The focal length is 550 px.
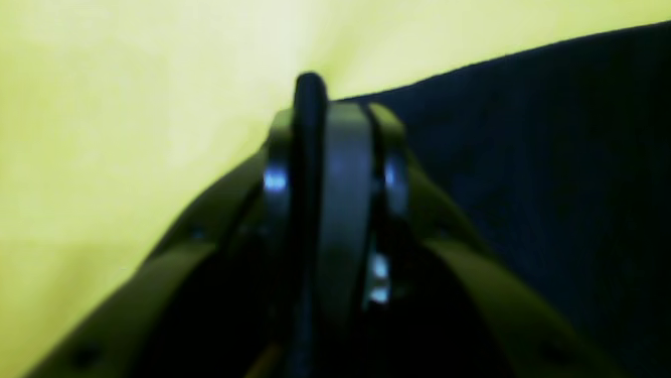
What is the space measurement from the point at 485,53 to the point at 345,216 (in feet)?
0.236

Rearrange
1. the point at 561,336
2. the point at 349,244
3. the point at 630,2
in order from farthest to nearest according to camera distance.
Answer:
1. the point at 630,2
2. the point at 349,244
3. the point at 561,336

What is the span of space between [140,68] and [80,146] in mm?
22

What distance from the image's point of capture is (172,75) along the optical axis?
124 millimetres

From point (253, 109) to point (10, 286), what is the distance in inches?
2.47

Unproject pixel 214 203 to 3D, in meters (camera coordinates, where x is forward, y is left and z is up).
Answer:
(0.095, 0.021, -0.002)

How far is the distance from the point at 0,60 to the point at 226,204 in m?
0.065

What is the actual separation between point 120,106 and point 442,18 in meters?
0.084

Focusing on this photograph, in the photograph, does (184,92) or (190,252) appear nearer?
(190,252)

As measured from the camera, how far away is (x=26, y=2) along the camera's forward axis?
0.119 metres

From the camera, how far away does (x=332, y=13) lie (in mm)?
138

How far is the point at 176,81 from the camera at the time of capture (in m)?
0.124

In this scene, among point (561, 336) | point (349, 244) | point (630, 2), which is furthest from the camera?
point (630, 2)

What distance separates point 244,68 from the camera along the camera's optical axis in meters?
0.128

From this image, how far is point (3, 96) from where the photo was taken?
4.51 inches

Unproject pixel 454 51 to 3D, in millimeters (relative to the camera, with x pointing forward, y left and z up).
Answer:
(143, -31, 36)

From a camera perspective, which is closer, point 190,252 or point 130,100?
point 190,252

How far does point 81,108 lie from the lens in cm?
11.8

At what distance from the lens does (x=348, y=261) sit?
3.81 inches

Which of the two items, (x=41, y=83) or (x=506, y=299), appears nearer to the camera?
(x=506, y=299)

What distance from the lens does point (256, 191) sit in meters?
0.099

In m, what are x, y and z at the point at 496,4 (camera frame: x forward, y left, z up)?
(0.150, -0.044, 0.050)
